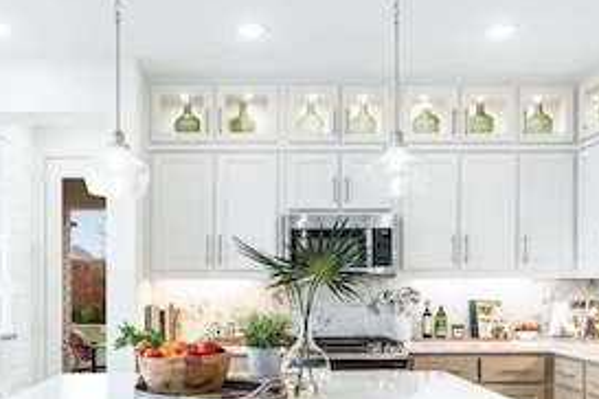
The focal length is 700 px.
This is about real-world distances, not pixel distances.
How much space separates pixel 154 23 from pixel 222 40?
0.44 m

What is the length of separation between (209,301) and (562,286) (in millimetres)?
2517

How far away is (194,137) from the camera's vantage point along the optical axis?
15.6 ft

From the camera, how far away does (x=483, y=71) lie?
4.82 meters

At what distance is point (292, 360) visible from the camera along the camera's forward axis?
2180 mm

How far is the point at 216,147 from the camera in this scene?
4758 millimetres

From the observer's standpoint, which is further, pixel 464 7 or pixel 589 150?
pixel 589 150

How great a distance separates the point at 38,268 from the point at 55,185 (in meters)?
0.73

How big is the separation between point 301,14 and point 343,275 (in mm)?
1975

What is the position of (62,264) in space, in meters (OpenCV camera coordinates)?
(-2.08, 0.57, 6.01)

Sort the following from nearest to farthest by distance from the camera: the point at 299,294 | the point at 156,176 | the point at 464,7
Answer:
1. the point at 299,294
2. the point at 464,7
3. the point at 156,176

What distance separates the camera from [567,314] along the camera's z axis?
494cm

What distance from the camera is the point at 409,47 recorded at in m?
4.33

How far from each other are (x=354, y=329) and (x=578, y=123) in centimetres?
205

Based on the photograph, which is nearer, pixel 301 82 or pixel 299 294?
pixel 299 294

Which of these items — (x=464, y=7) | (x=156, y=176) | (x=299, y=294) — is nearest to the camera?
(x=299, y=294)

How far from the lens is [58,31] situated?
3.91 m

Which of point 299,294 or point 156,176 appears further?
point 156,176

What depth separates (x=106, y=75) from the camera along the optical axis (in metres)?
4.32

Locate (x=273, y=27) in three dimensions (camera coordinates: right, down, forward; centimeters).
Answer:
(-15, -91, 396)

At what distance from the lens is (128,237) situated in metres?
4.21

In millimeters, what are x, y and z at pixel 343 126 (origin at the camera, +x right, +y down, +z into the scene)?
(282, -471, 4876)

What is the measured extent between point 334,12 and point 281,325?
2.09 metres
